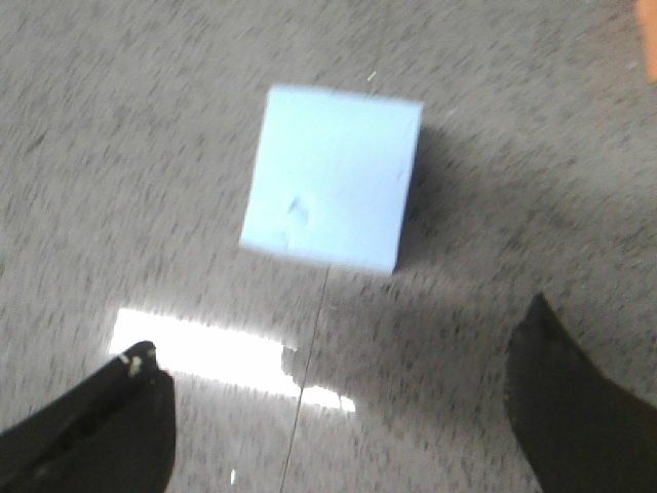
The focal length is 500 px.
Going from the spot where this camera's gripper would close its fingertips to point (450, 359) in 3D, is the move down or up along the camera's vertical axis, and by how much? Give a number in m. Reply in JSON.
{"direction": "down", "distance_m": 0.026}

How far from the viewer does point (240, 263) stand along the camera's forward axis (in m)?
0.252

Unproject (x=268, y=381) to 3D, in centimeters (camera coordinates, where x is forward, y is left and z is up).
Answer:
(24.3, 2.7, -7.1)

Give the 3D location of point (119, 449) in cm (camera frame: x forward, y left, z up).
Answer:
(9.2, 3.7, -3.9)

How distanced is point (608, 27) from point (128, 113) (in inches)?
9.63

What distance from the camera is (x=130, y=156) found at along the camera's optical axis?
264 mm

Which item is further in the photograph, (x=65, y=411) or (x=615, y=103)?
(x=615, y=103)

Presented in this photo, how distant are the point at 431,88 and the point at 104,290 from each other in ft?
0.634

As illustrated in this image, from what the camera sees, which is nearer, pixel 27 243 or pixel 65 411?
pixel 65 411

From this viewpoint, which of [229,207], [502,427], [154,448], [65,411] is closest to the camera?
[65,411]

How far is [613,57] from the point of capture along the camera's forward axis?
0.247 metres

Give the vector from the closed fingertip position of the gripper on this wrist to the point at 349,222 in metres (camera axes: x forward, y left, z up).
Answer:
(0.073, -0.006, 0.037)

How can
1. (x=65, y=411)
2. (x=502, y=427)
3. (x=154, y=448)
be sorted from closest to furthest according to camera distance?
1. (x=65, y=411)
2. (x=154, y=448)
3. (x=502, y=427)

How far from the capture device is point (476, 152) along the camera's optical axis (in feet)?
0.813

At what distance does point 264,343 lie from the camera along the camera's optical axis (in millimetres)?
246

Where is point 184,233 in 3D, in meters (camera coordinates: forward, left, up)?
(0.257, 0.072, 0.000)

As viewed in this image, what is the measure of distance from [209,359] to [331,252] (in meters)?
0.099

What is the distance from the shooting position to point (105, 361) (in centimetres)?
25.2

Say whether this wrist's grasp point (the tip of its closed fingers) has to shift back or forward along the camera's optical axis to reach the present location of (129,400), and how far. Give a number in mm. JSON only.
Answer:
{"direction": "back", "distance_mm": 21}

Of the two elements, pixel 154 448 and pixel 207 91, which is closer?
pixel 154 448

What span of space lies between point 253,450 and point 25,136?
0.659ft

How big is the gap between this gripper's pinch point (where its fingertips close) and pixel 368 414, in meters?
0.132

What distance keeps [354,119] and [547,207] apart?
0.359 ft

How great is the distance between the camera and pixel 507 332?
0.773ft

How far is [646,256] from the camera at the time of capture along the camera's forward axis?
0.234m

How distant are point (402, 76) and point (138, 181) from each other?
14.6 cm

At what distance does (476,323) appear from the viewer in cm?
23.7
